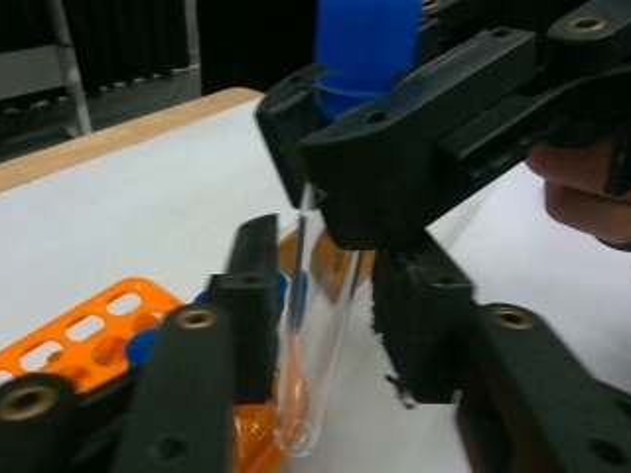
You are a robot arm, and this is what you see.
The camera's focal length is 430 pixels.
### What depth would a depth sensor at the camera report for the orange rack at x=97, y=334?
~20 cm

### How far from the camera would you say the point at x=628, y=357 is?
~30 cm

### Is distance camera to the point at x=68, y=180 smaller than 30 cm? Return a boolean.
false

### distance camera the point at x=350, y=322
~29 cm

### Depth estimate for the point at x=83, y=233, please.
~33 cm

